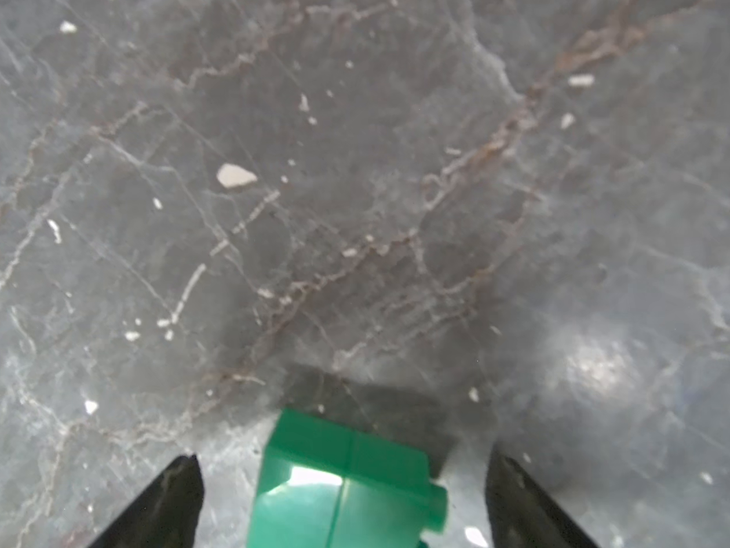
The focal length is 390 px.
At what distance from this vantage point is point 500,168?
8.3 cm

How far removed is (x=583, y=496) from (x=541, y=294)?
0.05 m

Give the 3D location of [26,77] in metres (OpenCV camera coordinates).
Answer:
(-0.082, -0.045, 0.089)

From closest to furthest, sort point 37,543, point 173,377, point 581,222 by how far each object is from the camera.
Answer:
point 581,222 → point 173,377 → point 37,543

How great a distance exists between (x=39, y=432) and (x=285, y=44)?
126mm

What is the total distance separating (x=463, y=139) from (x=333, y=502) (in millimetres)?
81

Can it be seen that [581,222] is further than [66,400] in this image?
No

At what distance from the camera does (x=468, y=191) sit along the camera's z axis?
0.279ft

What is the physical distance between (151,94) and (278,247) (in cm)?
4.4

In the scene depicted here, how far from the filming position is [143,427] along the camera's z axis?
111 millimetres

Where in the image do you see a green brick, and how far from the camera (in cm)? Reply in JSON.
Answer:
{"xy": [341, 505], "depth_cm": 9.2}

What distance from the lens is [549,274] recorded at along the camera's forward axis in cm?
8.8

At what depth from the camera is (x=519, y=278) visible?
0.09 meters

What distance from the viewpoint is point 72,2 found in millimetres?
83

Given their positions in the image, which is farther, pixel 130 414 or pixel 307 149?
pixel 130 414

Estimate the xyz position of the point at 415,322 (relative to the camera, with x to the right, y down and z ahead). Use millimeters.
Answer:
(12, 10, 94)

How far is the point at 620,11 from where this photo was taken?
7.4 centimetres

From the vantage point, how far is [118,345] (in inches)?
4.13
